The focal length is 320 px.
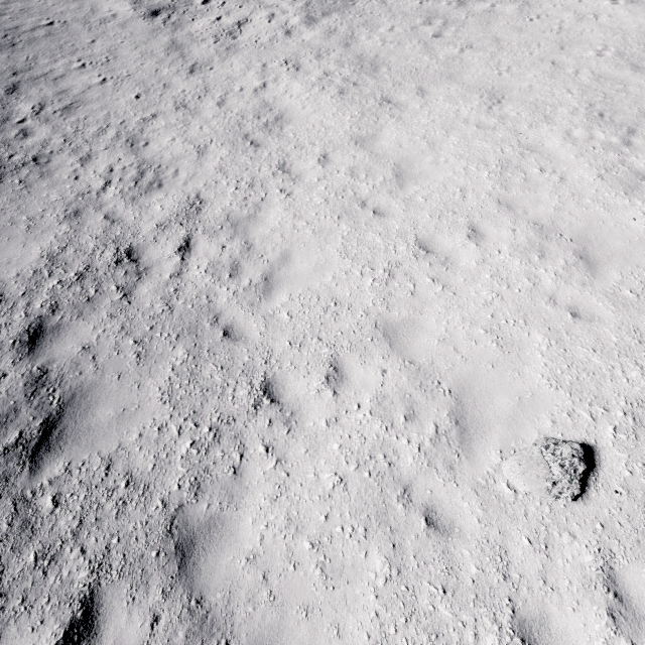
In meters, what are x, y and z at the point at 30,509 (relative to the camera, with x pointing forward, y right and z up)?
(4.05, -3.67, -2.35)

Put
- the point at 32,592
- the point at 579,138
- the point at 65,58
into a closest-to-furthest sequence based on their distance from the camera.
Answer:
the point at 32,592
the point at 579,138
the point at 65,58

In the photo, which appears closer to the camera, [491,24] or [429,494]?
[429,494]

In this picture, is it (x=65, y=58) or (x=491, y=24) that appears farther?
(x=491, y=24)

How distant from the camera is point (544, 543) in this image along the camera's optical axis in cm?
391

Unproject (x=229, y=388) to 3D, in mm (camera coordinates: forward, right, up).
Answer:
(5164, -1493, -1057)

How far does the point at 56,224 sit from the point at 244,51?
921 centimetres

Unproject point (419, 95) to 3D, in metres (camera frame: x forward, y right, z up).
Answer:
(9.49, 2.86, 6.69)

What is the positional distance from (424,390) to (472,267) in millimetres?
2722

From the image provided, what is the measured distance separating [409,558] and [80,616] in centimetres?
376

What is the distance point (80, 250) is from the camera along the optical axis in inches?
255

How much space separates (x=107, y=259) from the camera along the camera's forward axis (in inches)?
252

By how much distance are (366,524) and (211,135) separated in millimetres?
9677

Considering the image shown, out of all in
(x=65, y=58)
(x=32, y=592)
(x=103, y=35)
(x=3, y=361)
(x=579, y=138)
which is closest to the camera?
(x=32, y=592)

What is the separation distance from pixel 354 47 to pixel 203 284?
428 inches

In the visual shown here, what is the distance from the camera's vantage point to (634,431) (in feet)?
14.6

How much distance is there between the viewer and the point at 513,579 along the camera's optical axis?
376cm

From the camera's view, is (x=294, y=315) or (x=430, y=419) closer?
(x=430, y=419)

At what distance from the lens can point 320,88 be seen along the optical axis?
10.1 metres

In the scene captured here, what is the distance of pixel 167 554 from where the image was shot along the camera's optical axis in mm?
3922

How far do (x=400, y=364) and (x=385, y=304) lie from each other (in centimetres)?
119

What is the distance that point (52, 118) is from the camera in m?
8.67

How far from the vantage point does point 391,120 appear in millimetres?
8953
